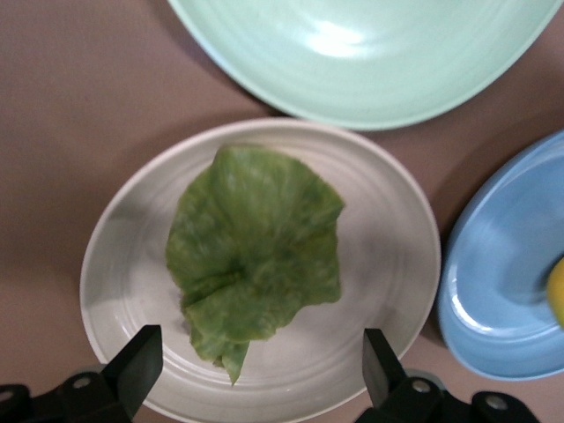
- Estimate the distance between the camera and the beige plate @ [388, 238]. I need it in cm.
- 20.6 cm
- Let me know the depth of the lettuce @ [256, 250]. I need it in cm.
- 16.6 cm
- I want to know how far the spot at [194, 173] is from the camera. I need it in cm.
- 16.7 cm
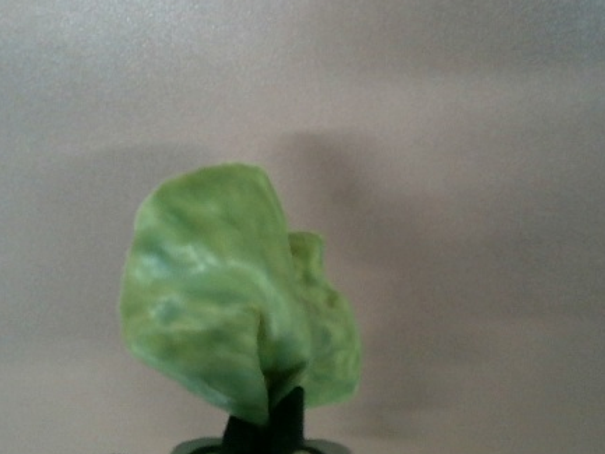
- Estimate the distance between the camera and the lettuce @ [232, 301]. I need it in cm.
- 13.8 cm
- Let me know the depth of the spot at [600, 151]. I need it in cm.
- 19.7 cm
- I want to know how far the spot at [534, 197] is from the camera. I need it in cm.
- 20.6 cm
